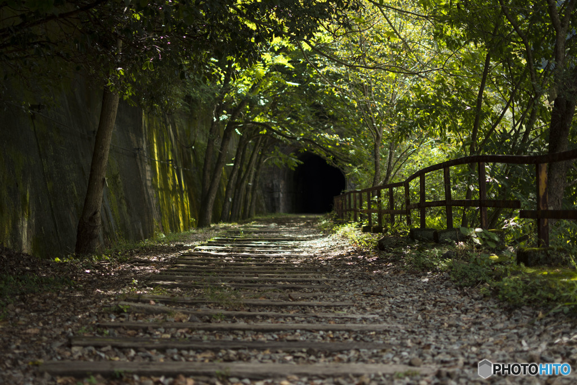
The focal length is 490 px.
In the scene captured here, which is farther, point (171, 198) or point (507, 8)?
point (171, 198)

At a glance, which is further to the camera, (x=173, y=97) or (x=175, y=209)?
(x=175, y=209)

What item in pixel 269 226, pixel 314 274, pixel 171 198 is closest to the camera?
pixel 314 274

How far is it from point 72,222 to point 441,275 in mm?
6010

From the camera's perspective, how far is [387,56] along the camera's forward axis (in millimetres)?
12219

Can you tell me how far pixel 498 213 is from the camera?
7383 millimetres

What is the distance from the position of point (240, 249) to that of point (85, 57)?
13.6 ft

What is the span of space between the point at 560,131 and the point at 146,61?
5.57m

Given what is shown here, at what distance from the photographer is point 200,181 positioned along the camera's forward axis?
1839cm

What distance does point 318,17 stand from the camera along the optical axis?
6.93m

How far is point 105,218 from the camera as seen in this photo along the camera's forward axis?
30.6ft

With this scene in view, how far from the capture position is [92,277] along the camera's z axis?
5895 millimetres

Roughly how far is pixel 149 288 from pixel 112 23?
11.5ft

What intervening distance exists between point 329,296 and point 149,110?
751cm

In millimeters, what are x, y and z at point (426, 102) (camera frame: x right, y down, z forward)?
(2475, -1609, 8758)

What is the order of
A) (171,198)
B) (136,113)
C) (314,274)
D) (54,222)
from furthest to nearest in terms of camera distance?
(171,198) > (136,113) > (54,222) > (314,274)

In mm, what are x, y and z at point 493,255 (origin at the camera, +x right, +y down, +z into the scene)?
(2245, 690, 5328)

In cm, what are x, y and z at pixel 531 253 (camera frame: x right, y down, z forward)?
(229, 58, 461)

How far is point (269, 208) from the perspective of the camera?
3241cm

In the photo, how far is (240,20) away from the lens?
7043 mm

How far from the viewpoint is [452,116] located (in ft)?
28.6

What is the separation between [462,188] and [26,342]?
735 centimetres

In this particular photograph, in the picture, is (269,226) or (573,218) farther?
(269,226)
